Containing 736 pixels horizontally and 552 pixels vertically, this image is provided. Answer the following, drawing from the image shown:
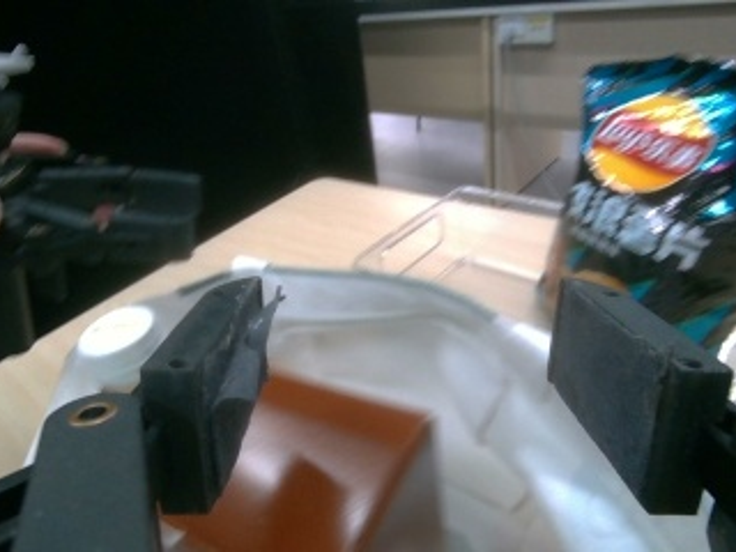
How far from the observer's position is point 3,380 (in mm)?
446

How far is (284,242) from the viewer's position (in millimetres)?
587

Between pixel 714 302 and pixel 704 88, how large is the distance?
114 mm

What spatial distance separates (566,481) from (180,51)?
4.576 feet

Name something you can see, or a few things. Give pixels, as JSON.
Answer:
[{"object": "brown box", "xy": [336, 449]}]

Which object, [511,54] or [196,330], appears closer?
[196,330]

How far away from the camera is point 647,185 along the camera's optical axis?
27.6 centimetres

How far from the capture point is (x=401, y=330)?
0.26 meters

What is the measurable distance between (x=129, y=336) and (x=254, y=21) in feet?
4.72

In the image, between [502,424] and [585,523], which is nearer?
[585,523]

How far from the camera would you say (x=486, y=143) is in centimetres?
174.5

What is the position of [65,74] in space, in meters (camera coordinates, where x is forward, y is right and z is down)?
(1.106, -0.676, -0.450)

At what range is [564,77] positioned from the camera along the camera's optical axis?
1.48 metres

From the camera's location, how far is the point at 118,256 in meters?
0.24

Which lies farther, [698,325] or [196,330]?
[698,325]

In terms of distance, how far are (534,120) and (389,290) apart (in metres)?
1.55

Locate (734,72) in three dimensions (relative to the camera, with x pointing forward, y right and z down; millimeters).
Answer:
(253, 185, -103)

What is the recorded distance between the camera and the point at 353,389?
0.32 metres
